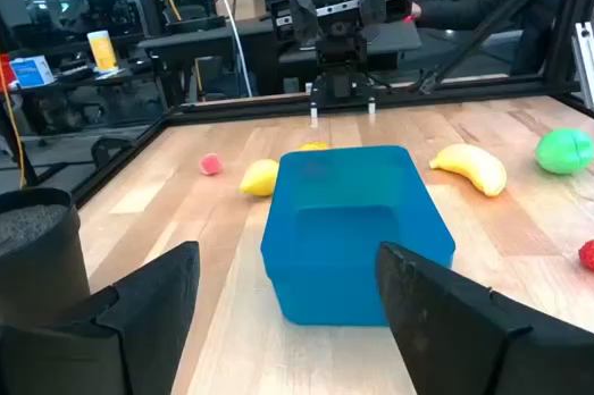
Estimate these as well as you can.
Question: What is the depth value of the dark plant pot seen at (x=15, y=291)? Use a full sentence.
Answer: From the lens, the dark plant pot is about 252 mm away.

Question: How far across, left or right, is the dark plant pot from the jaws? Use a full sentence.
Answer: The TCP must translate sideways to align with the dark plant pot, by 177 mm left.

